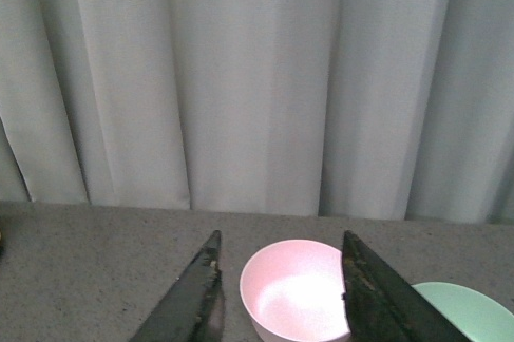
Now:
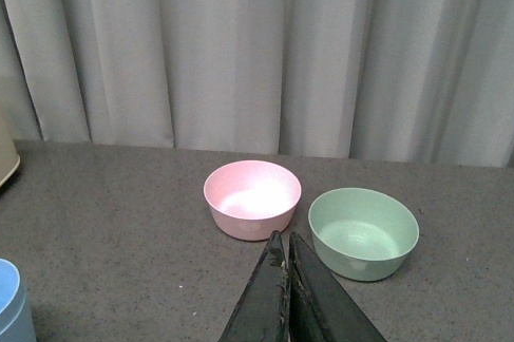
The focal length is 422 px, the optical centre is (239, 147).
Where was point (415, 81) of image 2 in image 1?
[495, 130]
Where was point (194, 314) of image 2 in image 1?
out of view
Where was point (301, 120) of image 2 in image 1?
[347, 175]
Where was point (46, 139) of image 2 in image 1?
[35, 200]
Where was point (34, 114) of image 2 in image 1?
[18, 171]
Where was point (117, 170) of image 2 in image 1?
[123, 245]
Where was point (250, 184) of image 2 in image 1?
[294, 268]
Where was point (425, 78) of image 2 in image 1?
[509, 126]
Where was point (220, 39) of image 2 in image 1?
[250, 83]
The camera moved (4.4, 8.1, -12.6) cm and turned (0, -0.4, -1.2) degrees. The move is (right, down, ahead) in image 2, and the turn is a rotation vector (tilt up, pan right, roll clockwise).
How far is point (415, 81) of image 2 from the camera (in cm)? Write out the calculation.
In image 1: (495, 130)
Lens distortion: small
With the camera's turn undone = (495, 130) rotated by (0, 0.4, 1.2) degrees = (499, 135)
Parallax in x = 499 - 415 = 84 px
Pixels from centre = 499 - 239 = 260 px
Depth = (focal length · move right - pixels from centre · move ahead) / parallax = (422 · 4.4 - 260 · (-12.6)) / 84 = (1856.8 - (-3276)) / 84 = 5132.8 / 84 = 61.1 cm
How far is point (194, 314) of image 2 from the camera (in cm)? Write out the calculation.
In image 1: out of view, so can't triangulate
Estimated depth ≈ 41.4 cm
